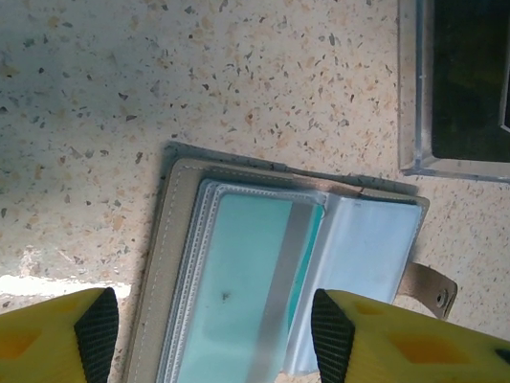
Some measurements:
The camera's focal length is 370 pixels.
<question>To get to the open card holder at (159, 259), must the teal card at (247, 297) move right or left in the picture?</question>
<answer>left</answer>
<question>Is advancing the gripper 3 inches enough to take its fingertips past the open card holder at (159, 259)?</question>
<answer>Yes</answer>
